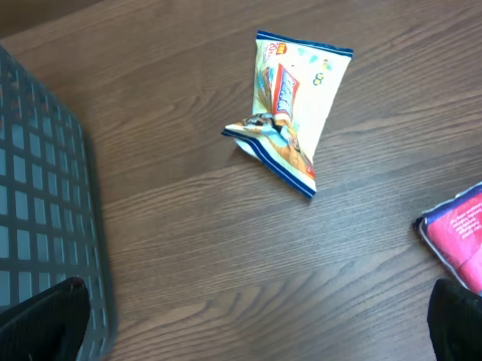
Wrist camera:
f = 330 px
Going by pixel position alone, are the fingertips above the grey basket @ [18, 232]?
no
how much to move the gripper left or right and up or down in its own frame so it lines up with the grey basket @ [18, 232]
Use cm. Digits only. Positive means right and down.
[-19.8, 8.7]
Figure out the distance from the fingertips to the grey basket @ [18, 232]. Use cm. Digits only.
26.7
